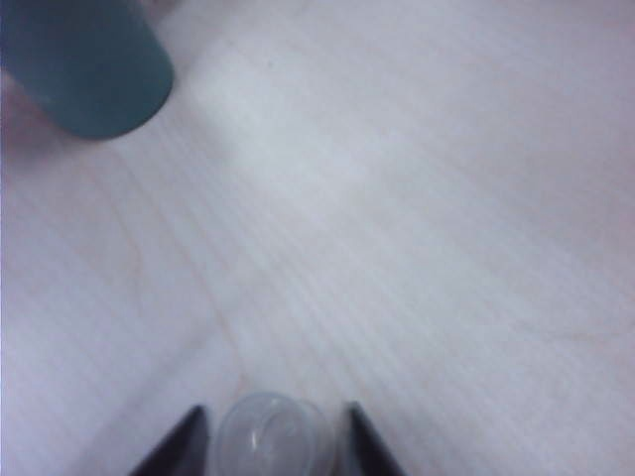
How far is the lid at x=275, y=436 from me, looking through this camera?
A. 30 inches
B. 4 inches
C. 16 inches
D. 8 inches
B
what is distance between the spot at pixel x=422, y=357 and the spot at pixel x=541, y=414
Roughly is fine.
1 inch.
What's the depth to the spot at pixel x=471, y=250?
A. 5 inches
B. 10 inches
A
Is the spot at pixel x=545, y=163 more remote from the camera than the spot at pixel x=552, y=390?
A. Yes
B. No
A
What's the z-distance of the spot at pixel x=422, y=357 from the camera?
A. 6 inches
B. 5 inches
B
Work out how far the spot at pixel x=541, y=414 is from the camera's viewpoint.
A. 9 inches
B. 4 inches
B
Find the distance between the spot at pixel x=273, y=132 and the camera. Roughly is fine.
6 inches.
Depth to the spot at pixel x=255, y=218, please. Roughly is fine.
6 inches.
